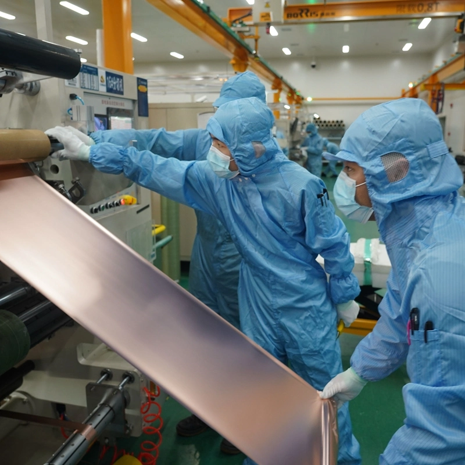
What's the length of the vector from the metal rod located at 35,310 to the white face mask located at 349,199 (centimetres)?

115.9cm

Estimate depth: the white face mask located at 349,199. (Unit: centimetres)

202.8cm

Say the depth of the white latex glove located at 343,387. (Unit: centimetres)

210.6cm

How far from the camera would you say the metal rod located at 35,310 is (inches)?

91.9in

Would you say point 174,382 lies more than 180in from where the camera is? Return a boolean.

false

